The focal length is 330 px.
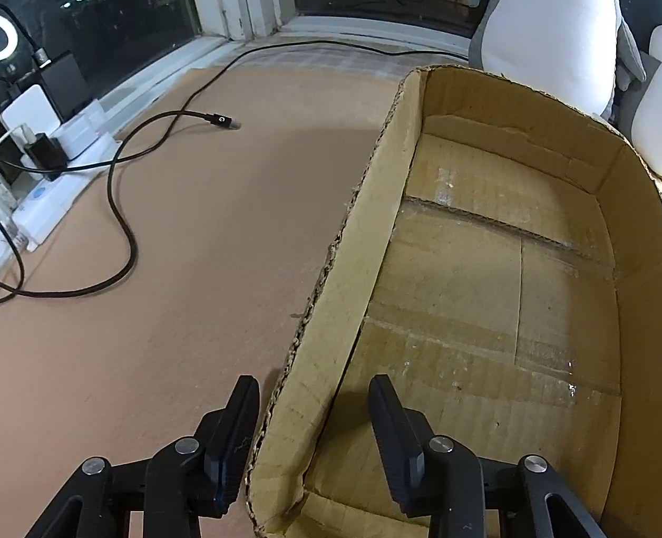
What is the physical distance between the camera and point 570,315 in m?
0.139

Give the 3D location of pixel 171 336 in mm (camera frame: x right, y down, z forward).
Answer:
(-80, 33, 146)

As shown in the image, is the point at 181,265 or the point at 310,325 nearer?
the point at 310,325

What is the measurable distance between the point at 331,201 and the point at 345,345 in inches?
3.84

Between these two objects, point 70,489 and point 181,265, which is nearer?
point 70,489

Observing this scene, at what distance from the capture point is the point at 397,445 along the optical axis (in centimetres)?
7.4

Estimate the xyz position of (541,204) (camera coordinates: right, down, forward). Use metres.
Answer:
(0.139, -0.045, 0.180)

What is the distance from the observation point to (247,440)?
3.11 inches

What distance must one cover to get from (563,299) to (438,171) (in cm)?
10.9

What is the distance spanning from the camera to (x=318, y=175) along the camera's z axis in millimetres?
204

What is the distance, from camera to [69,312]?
154mm

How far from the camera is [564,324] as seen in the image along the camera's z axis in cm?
13.7

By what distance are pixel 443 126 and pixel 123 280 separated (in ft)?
0.788

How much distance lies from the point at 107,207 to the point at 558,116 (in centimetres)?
33.6

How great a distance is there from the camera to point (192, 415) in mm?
125

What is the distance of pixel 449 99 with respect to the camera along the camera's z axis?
7.79 inches

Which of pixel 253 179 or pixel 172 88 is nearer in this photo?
pixel 253 179
